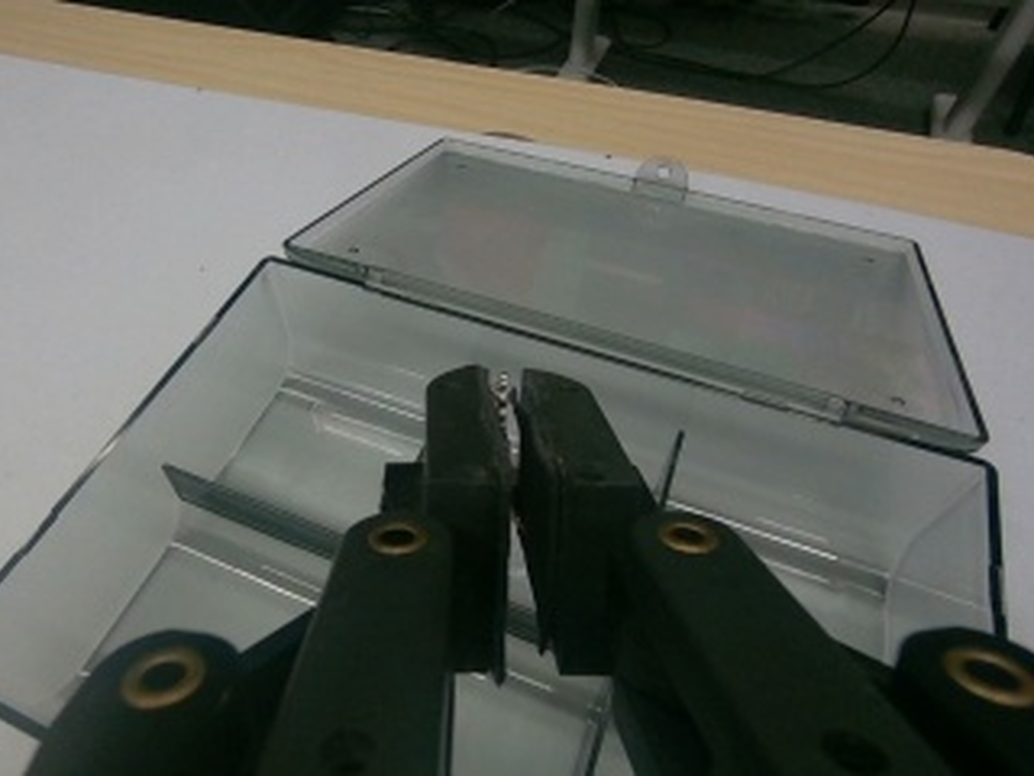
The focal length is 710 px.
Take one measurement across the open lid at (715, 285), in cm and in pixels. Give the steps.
Real size ≈ 18.9 cm
Endpoints: (372, 187), (950, 353)
Size in the image = √((950 − 372)² + (353 − 187)²) = 601 px
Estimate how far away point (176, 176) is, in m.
0.306
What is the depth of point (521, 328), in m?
0.180
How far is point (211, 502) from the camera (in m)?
0.191
